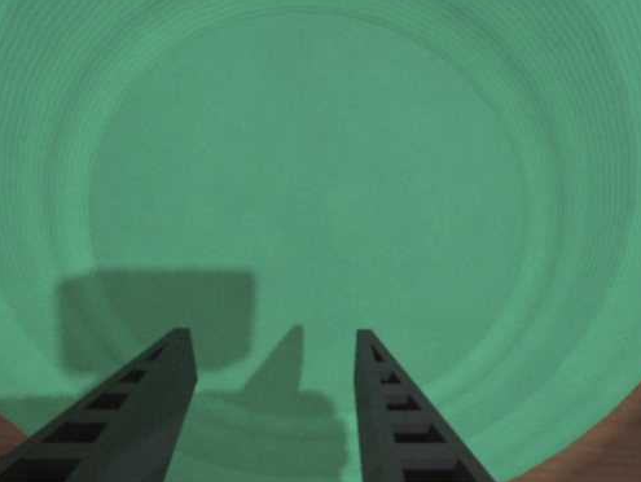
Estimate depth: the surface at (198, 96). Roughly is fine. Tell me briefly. Close to 11 cm.
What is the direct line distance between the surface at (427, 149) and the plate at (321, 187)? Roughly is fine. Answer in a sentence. I get 3 cm.
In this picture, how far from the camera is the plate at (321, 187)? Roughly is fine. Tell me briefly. Approximately 12 cm.
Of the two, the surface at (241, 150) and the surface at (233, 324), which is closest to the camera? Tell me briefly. Looks like the surface at (241, 150).
